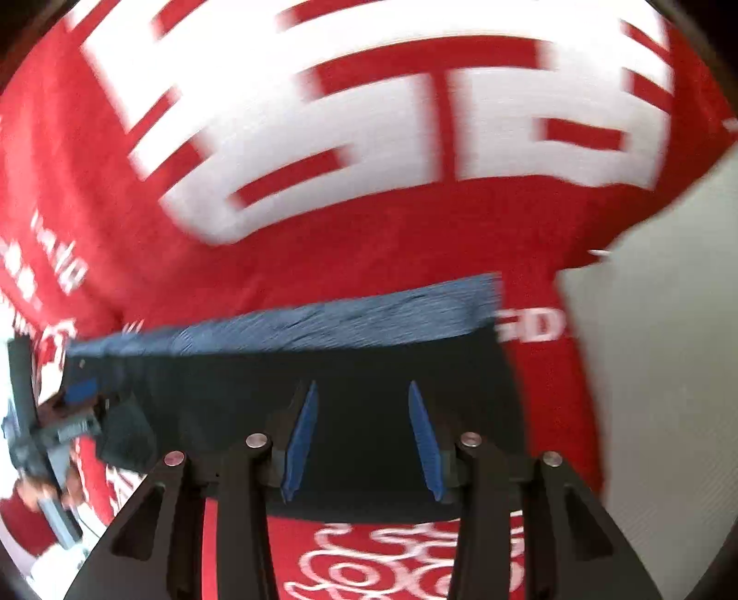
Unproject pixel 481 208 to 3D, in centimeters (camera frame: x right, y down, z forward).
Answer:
(7.6, -6.8, 16.1)

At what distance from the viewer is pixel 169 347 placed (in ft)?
0.820

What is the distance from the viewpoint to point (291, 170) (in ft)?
0.460

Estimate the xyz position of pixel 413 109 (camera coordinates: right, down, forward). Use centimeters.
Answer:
(2.4, -9.5, 10.6)

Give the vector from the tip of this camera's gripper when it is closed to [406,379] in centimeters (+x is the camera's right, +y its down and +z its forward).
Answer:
(2.6, 0.4, 4.6)

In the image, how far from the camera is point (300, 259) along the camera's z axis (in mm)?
211

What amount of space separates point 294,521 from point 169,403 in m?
0.164

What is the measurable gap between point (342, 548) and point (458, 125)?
0.873ft

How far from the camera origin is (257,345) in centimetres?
21.6

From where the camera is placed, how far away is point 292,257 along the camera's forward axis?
0.210 meters

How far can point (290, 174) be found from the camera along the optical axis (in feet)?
0.467

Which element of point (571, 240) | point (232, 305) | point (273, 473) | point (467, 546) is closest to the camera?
point (467, 546)

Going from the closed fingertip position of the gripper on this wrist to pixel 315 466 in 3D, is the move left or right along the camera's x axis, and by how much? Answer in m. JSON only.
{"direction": "left", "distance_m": 0.032}

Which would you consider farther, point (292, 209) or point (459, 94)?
point (292, 209)

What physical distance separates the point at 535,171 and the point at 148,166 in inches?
9.18

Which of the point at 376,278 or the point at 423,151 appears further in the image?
the point at 376,278

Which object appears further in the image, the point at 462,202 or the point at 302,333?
the point at 302,333

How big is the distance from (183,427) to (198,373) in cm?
5.4

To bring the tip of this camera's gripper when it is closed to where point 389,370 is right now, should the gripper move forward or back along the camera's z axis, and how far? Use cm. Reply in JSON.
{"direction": "forward", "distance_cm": 5.1}

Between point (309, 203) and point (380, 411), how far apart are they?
5.39 inches

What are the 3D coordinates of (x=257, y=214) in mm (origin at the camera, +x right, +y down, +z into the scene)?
(-69, -66, 170)

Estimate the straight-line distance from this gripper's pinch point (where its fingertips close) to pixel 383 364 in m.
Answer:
0.055

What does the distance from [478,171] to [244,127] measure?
127 millimetres

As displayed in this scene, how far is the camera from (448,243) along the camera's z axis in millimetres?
184

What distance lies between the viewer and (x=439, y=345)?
0.177m

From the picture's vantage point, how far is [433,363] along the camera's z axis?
0.174 metres

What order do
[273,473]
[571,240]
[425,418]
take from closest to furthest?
[273,473]
[425,418]
[571,240]
